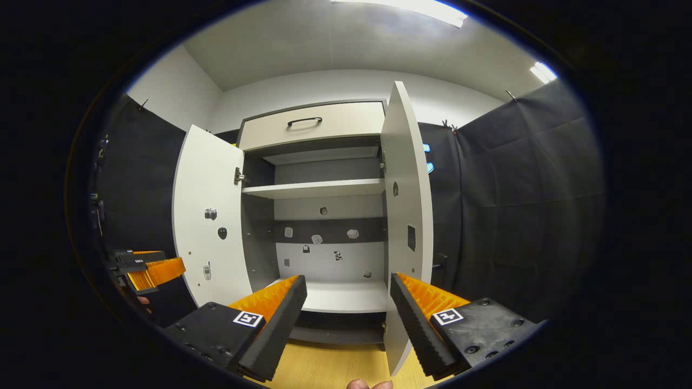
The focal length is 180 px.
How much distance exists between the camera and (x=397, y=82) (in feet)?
0.677

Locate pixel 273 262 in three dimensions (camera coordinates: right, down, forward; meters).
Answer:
(-0.304, 0.299, 0.621)

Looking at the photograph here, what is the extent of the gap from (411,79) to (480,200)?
1.243 m

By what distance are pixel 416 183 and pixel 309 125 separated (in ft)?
1.181

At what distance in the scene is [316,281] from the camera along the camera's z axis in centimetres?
64.0

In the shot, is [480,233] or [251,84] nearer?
[480,233]

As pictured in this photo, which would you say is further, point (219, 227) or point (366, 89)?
point (366, 89)

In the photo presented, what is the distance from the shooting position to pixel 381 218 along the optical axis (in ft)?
2.172

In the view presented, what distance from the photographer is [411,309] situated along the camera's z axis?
7.5 centimetres

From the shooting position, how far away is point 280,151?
0.474 meters

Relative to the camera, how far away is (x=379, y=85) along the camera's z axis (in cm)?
113.6

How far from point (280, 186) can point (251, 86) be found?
1.606 m

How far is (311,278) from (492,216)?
92.9cm

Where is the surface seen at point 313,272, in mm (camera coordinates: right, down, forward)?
(-142, 349, 656)

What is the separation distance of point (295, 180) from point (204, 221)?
0.417m

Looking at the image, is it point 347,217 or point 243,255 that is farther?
point 347,217

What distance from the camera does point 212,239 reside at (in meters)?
0.308

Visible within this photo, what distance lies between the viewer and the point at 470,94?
1074 millimetres

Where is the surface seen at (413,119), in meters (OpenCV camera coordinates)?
(0.087, -0.118, 0.194)

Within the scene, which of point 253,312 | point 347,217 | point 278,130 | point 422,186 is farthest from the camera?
point 347,217

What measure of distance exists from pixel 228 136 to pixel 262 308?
1152mm

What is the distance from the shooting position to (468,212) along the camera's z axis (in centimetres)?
80.6

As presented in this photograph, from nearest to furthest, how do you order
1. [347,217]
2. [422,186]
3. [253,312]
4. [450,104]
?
[253,312]
[422,186]
[347,217]
[450,104]
